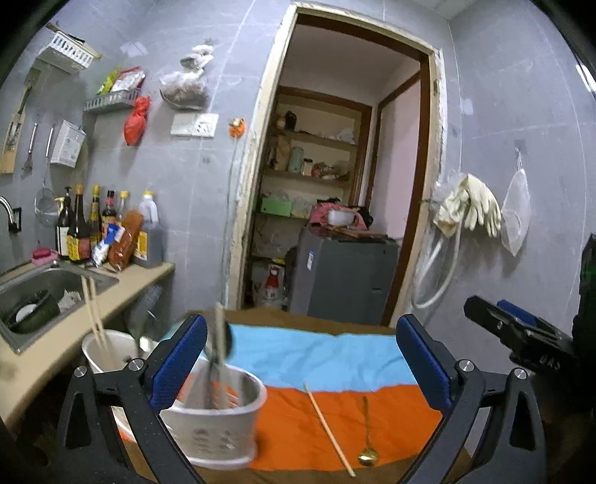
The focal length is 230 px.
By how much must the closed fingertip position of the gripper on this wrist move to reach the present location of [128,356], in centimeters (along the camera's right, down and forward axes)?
(-18.5, 8.0, 4.7)

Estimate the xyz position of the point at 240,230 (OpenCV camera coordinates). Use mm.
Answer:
(-203, -72, 765)

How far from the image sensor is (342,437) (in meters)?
0.23

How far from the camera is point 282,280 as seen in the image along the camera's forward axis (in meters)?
1.82

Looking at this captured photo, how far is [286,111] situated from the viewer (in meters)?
1.87

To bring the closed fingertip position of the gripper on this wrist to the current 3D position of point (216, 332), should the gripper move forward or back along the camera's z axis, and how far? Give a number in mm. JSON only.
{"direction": "forward", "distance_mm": 53}

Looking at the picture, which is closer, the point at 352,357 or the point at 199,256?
the point at 352,357

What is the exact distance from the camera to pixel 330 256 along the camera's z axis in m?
1.18

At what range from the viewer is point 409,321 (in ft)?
0.32

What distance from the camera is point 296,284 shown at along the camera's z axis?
1.50 meters

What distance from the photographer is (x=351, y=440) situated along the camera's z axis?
0.22m

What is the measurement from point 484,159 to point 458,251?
1.268 feet

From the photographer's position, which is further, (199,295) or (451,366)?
(199,295)

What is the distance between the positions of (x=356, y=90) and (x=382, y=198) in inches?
45.89

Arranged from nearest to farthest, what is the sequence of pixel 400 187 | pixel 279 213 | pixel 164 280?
pixel 164 280, pixel 400 187, pixel 279 213

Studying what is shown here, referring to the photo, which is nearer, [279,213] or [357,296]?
[357,296]

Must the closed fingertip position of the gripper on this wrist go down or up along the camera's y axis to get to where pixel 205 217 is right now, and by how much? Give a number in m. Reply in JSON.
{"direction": "up", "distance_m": 0.151}

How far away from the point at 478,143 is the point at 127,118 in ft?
4.61

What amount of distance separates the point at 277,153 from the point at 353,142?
71.3 cm

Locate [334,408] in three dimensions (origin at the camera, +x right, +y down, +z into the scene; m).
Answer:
(0.054, 0.240, 0.286)

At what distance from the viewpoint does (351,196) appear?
1986mm

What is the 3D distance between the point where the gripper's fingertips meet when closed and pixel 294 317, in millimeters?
412

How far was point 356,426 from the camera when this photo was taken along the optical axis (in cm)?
25.2

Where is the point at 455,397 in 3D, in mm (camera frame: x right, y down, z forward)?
(55, 51, 53)

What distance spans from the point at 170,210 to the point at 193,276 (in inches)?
9.94

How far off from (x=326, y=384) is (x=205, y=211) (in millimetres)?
644

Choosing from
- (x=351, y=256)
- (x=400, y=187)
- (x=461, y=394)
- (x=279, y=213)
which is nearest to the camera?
(x=461, y=394)
